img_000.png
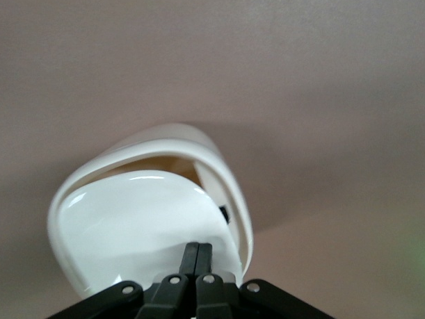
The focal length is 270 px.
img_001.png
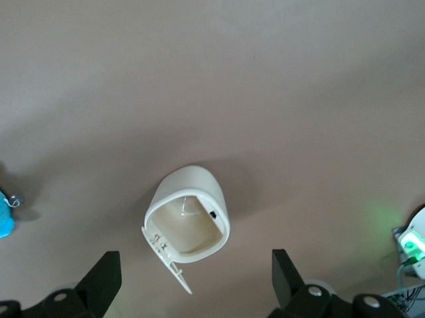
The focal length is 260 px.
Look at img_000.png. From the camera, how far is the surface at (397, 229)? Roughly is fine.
343mm.
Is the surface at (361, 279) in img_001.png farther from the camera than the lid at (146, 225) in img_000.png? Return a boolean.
True
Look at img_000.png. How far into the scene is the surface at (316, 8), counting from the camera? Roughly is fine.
267mm.
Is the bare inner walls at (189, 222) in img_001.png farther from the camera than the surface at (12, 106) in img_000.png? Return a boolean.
True
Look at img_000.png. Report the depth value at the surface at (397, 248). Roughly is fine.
351mm.
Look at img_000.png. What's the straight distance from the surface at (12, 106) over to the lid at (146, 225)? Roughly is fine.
216mm.
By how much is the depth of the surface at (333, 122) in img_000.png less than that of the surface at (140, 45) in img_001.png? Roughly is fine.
141mm.
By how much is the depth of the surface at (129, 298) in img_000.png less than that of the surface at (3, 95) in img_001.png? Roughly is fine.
362mm.
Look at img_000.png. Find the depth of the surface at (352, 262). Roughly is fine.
351mm.
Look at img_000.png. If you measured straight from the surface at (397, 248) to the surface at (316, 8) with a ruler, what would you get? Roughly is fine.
319mm.
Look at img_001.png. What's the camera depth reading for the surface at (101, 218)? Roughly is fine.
557mm.
